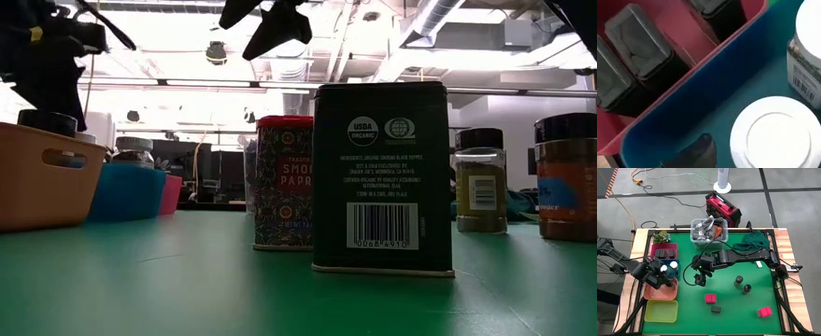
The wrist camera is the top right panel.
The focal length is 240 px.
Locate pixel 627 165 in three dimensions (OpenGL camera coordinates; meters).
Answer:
(-0.058, -0.059, -0.183)

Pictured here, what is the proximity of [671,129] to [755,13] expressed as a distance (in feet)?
0.413

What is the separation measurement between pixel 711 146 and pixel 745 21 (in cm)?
14.0

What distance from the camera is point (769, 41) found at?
0.206 m

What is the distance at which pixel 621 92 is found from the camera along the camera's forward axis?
0.592 feet

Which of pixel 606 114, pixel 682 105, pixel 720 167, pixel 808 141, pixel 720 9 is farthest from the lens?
pixel 606 114

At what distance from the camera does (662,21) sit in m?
0.289

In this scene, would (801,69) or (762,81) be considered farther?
(762,81)

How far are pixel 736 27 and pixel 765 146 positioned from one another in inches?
4.69

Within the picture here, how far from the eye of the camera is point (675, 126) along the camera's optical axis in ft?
0.728

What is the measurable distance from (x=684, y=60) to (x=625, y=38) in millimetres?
44

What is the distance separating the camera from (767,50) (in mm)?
214

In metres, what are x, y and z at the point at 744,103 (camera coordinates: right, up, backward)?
(0.034, -0.019, -0.232)

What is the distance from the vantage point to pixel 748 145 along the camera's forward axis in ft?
0.377

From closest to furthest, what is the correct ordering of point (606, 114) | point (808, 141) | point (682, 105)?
point (808, 141)
point (682, 105)
point (606, 114)

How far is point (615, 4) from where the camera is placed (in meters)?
0.256

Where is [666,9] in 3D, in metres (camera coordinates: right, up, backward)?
(-0.045, 0.082, -0.287)

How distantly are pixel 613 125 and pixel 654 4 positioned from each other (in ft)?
0.438

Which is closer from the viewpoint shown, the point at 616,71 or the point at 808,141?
the point at 808,141

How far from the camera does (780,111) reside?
115mm

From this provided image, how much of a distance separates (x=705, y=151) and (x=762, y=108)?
4.6cm

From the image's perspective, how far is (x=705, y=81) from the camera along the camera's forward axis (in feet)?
0.650
